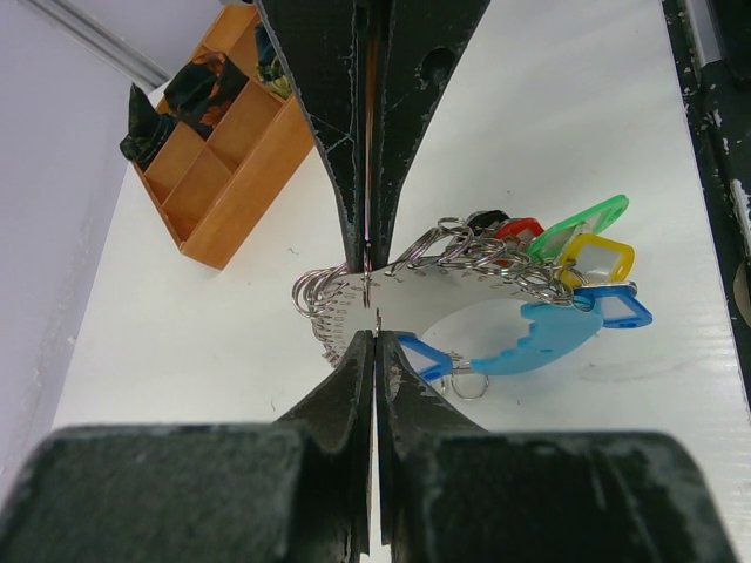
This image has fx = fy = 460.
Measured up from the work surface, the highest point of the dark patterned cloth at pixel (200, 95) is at 3.4in.
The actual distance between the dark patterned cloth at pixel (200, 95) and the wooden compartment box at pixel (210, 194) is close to 4.2in.
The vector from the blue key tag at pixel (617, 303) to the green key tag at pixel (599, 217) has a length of 1.3in.
